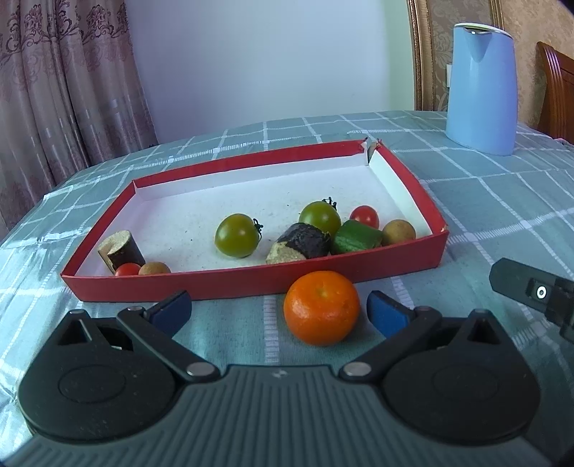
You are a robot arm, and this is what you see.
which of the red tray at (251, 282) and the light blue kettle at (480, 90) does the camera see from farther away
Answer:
the light blue kettle
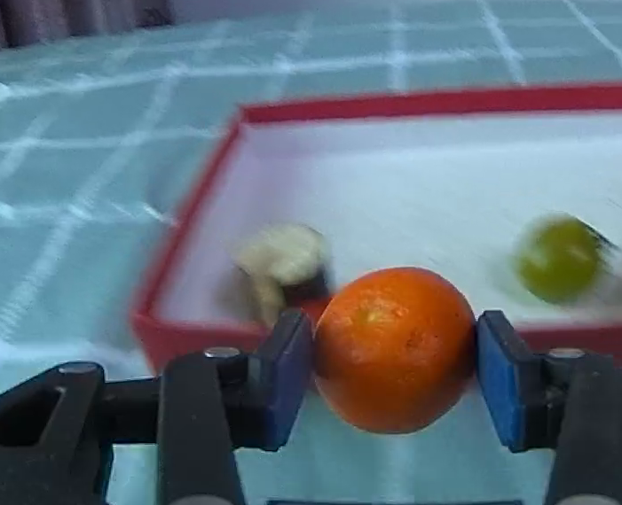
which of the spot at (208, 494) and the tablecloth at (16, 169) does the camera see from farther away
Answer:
the tablecloth at (16, 169)
